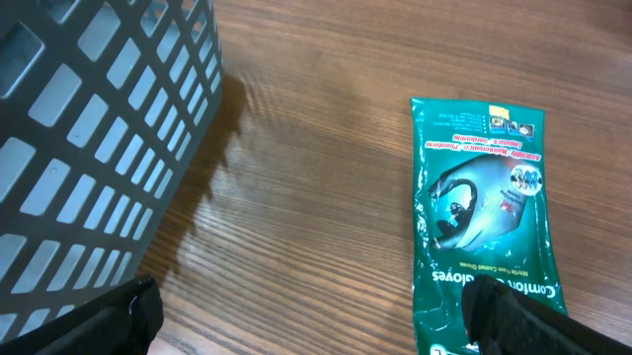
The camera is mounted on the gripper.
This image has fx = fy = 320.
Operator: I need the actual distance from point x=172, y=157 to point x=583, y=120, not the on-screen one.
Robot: 42.9 cm.
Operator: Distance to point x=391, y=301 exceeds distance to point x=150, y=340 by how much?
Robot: 19.9 cm.
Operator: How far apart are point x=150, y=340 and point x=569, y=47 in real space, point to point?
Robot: 50.7 cm.
